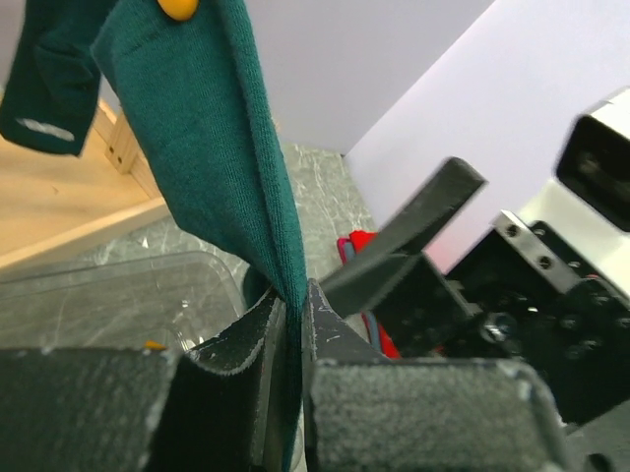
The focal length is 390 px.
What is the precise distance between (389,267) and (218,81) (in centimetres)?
11.5

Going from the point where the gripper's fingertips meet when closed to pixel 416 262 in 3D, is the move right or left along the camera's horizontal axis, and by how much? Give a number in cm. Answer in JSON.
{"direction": "right", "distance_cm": 6.0}

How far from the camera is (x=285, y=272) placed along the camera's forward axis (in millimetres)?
124

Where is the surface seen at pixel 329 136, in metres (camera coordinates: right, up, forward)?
(0.042, 0.275, 1.037)

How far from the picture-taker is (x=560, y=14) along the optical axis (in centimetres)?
73.7

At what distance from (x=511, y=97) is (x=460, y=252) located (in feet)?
1.145

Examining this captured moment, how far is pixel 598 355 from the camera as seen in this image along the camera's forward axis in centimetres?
14.8

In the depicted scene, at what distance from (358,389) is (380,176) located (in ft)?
3.471

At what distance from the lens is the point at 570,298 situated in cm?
15.5

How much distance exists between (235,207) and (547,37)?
2.886ft

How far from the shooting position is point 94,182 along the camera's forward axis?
59.3 centimetres

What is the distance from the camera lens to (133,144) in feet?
1.933

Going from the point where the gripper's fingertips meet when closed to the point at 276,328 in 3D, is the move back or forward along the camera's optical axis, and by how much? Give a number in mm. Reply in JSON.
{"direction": "back", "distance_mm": 57}

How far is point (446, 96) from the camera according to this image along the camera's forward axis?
91.2cm

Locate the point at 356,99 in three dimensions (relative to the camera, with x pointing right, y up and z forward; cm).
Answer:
(10.7, 34.2, 94.8)

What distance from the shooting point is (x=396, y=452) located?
1.12 inches

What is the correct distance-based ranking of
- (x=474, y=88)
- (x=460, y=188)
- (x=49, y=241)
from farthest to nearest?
(x=474, y=88), (x=49, y=241), (x=460, y=188)

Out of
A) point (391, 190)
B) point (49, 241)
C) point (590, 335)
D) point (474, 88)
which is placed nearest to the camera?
point (590, 335)

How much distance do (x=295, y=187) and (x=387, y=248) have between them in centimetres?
73.8

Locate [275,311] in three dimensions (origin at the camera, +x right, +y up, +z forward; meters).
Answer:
(-0.011, -0.020, 0.106)

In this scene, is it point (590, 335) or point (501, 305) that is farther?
point (501, 305)

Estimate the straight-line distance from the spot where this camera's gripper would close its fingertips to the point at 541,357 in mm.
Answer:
109

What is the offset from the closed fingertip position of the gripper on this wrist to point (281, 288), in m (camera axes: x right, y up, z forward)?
(-0.005, 0.002, -0.025)

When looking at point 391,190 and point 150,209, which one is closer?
point 150,209

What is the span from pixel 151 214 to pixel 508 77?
761 millimetres

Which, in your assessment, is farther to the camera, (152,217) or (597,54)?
(597,54)

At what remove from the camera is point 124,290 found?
53.9cm
